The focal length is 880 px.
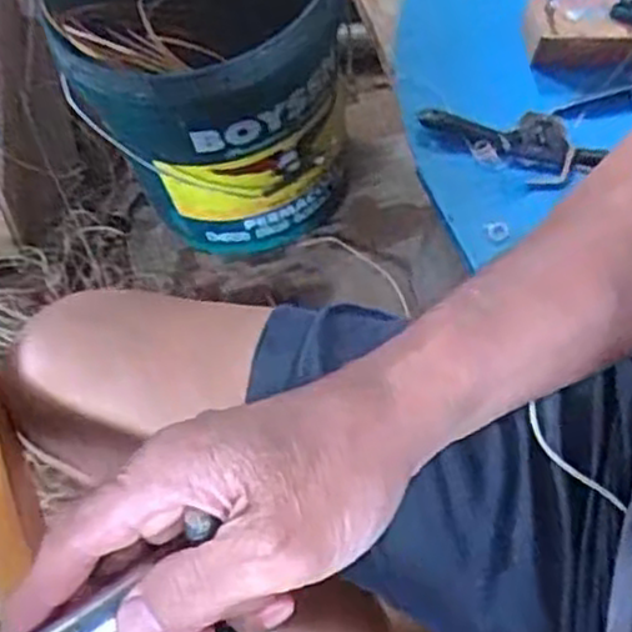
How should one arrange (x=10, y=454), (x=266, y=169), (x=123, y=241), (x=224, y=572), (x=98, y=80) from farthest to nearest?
(x=123, y=241), (x=266, y=169), (x=98, y=80), (x=10, y=454), (x=224, y=572)

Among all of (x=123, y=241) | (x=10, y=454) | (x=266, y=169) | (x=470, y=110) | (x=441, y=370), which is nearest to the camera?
(x=441, y=370)

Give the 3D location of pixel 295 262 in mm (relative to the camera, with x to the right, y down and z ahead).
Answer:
(-25, -65, 1074)

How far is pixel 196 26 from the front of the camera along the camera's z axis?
1128 millimetres

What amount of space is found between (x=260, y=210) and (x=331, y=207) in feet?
0.45

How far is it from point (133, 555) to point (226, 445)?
0.06 metres

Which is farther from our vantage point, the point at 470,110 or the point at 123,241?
the point at 123,241

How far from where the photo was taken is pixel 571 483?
423 mm

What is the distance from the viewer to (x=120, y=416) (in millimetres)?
487

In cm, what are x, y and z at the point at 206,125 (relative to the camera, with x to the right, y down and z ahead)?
(-10.8, -18.9, 87.4)

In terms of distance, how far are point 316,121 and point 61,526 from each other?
2.322ft

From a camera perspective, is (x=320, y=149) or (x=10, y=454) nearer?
(x=10, y=454)

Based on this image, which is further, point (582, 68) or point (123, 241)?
point (123, 241)

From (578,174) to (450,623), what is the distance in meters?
0.40

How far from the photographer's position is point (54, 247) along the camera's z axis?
3.715 feet

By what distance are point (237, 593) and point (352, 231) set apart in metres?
0.84

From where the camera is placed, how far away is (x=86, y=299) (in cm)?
52.2

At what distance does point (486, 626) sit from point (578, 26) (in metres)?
0.53

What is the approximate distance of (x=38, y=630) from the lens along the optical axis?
1.002 ft

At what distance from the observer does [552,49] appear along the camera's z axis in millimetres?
755

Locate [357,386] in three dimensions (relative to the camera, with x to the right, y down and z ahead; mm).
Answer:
(15, 25, 309)

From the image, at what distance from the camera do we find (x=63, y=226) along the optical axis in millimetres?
1164

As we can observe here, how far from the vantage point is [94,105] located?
88.0cm
